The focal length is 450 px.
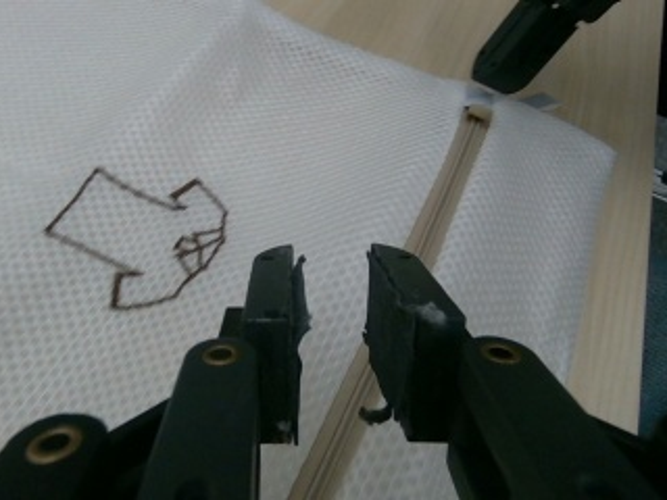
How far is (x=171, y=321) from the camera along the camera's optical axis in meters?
0.16

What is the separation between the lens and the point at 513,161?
0.719ft

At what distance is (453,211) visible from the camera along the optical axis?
0.20m

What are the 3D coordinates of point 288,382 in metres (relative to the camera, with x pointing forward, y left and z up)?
(0.073, 0.007, -0.021)

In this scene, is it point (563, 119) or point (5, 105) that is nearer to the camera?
point (5, 105)

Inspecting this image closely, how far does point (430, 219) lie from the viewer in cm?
19.4

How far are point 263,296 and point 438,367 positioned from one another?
31 mm

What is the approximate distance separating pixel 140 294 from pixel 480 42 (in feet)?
0.82

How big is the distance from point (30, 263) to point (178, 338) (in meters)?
0.06

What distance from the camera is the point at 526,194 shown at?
0.693ft

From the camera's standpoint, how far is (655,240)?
3.784 feet

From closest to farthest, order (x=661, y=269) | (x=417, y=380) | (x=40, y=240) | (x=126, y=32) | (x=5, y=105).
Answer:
(x=417, y=380) < (x=40, y=240) < (x=5, y=105) < (x=126, y=32) < (x=661, y=269)

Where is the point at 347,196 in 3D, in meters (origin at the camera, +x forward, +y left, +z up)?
(0.197, -0.005, 0.023)

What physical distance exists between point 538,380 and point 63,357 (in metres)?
0.14

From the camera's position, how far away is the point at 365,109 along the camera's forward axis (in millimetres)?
227

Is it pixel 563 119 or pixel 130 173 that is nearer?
pixel 130 173

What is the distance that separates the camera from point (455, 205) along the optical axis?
0.20 meters

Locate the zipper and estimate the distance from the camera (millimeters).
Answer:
(449, 188), 205 millimeters
